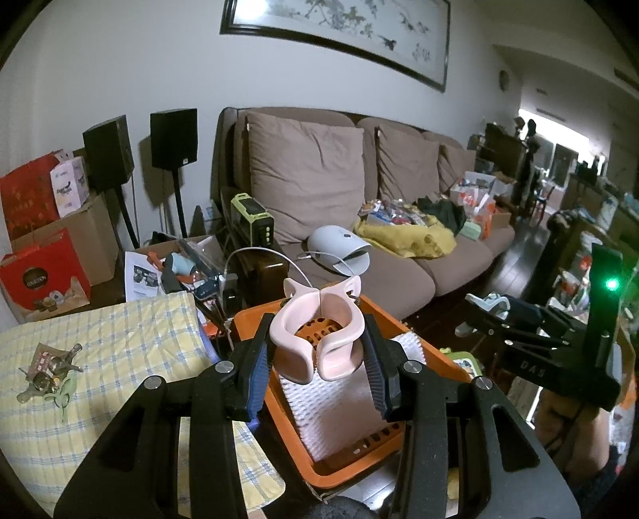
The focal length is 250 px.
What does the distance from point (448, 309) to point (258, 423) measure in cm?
131.8

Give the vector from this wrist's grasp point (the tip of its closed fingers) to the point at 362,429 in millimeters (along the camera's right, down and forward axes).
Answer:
(57, 187, 125)

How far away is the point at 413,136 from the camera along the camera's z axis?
1246mm

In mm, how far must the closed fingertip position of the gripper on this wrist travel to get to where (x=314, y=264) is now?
686

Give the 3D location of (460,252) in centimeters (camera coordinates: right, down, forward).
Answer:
(66.4, -2.2, 100.8)

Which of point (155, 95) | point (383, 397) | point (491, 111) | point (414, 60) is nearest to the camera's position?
point (383, 397)

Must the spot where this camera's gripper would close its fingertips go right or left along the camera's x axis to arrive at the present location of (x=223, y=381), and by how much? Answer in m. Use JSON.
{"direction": "left", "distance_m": 0.031}

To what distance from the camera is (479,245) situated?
1.116 metres

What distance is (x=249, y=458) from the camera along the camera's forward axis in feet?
0.636

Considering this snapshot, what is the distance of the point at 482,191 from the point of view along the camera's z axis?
3.745ft

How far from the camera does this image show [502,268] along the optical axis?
176.3cm

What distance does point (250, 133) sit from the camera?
0.831 meters

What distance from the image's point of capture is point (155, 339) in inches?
11.85

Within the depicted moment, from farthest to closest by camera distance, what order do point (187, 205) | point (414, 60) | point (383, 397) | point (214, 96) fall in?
point (414, 60)
point (187, 205)
point (214, 96)
point (383, 397)

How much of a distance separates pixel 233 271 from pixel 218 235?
0.269 metres

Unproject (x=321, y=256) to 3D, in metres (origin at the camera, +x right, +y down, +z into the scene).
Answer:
(0.012, 0.000, 0.808)

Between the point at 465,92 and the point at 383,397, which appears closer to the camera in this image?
the point at 383,397

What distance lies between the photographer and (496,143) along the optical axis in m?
2.022

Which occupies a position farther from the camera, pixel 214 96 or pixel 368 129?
pixel 368 129

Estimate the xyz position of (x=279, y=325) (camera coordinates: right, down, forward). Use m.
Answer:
(-0.017, 0.030, 0.105)

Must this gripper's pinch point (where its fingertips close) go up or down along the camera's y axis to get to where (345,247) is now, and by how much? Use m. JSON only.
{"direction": "up", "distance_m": 0.064}

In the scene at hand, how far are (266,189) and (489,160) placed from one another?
2.516 m

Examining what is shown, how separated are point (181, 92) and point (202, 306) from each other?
2.887ft

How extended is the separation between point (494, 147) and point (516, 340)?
9.647ft

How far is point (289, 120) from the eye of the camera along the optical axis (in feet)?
2.922

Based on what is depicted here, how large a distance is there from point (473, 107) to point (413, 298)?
7.561 feet
